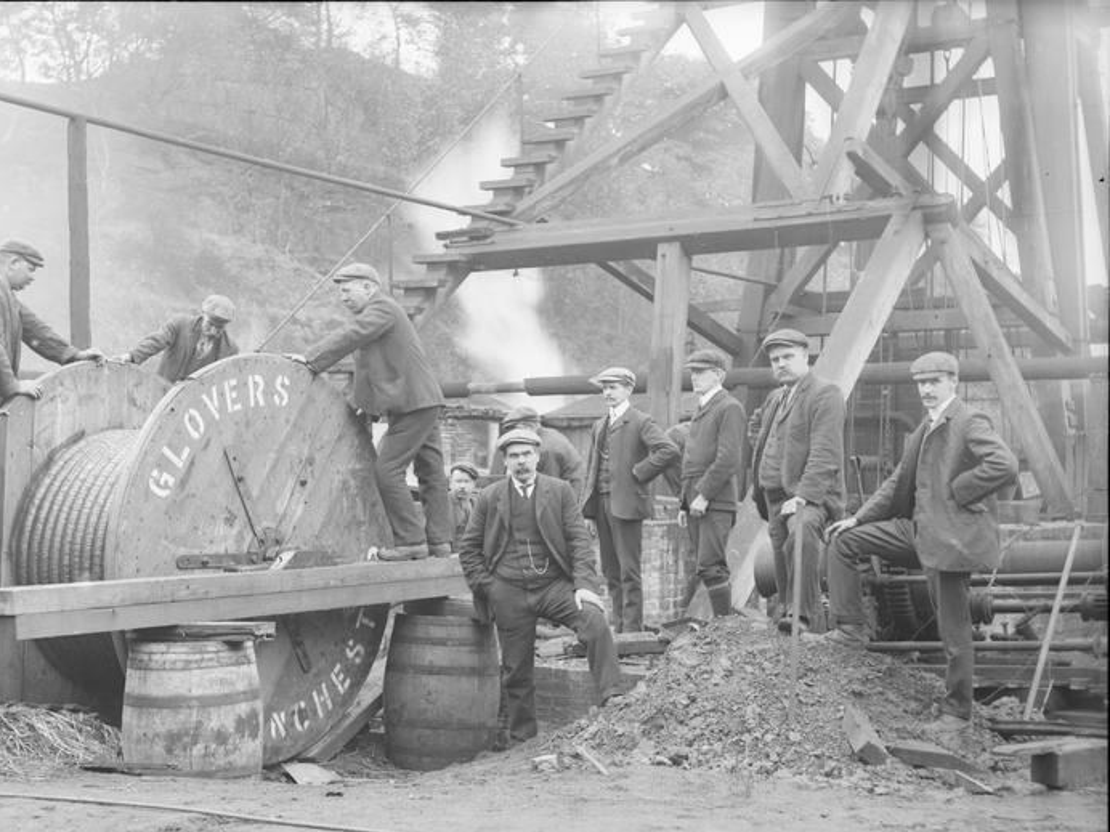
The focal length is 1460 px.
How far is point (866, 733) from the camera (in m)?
7.494
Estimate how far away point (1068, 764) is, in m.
6.691
